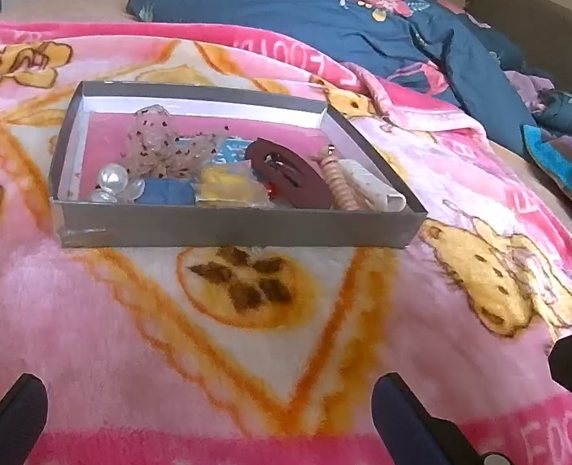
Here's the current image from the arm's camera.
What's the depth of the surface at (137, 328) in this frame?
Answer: Estimated at 20.6 centimetres.
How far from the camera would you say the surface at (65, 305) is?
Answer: The depth is 20.0 centimetres.
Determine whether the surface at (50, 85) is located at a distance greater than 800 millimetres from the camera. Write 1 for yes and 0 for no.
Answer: 0
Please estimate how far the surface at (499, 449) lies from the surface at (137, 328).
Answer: roughly 24.5 centimetres
